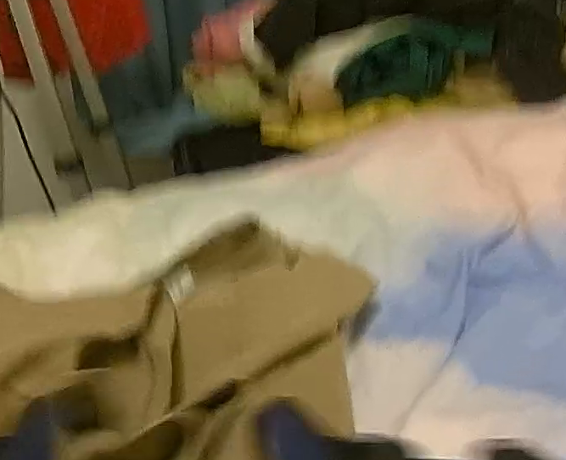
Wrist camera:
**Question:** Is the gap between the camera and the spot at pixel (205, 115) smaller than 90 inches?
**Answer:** yes

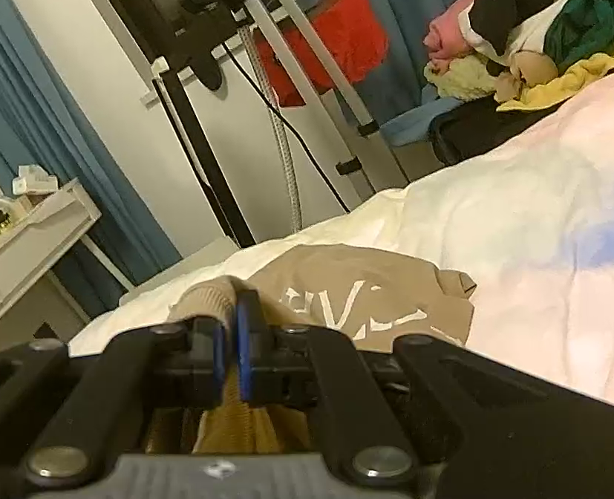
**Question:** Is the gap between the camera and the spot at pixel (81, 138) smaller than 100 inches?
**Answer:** yes

